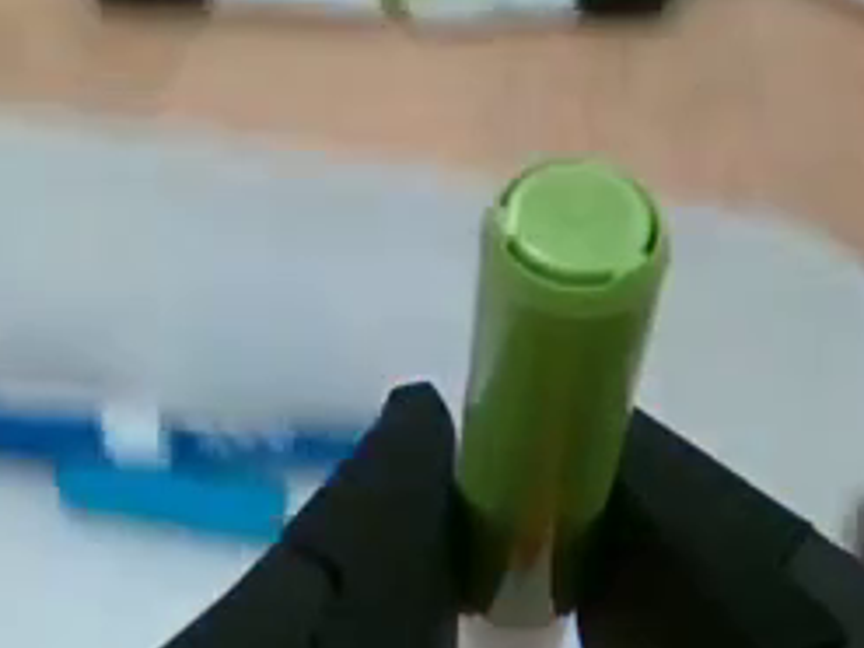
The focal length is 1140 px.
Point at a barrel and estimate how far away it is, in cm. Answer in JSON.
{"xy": [526, 544], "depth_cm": 8.5}
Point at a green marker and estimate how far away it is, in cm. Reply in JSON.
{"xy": [564, 348], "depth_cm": 7.4}
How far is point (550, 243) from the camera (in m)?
0.071
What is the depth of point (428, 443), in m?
0.092
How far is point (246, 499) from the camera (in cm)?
22.7
